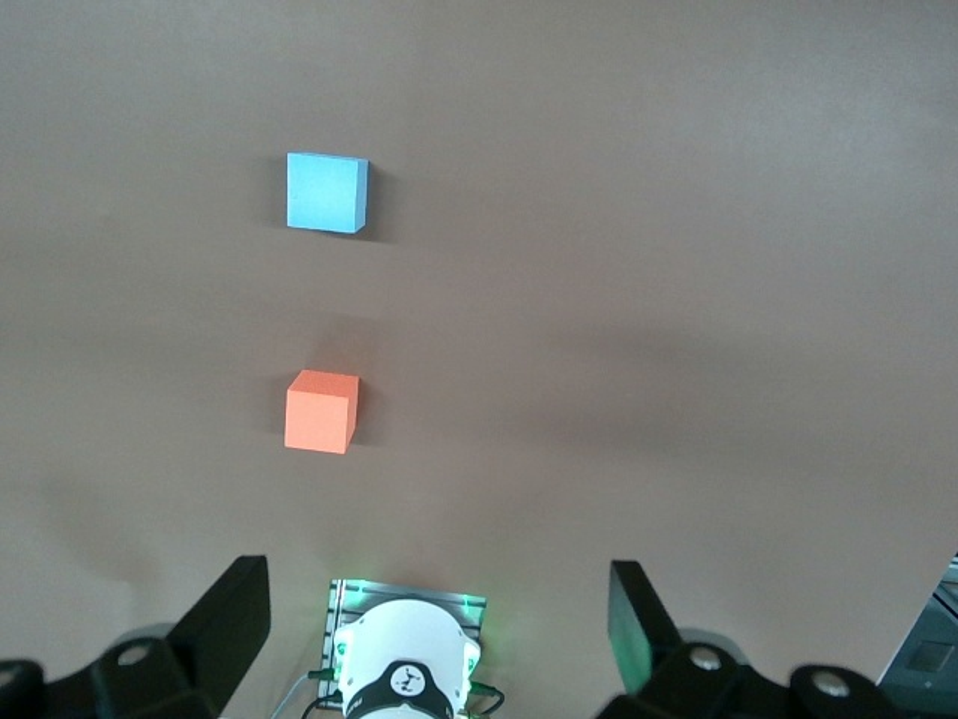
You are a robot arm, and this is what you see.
For alignment with the orange block at (321, 397), is a left correction of the hand required?
A) Yes
B) No
Answer: A)
How far off is the orange block at (321, 397) from whoever took this picture?
A) 0.905 m
B) 0.566 m
Answer: B)
Q: lateral offset of the blue block at (324, 183) from the end effector's fingertips.
A) left: 0.122 m
B) right: 0.122 m
Answer: A)
remaining TCP advance to the blue block at (324, 183)?
A) 0.354 m
B) 0.701 m
C) 2.747 m
D) 1.387 m
Answer: A)
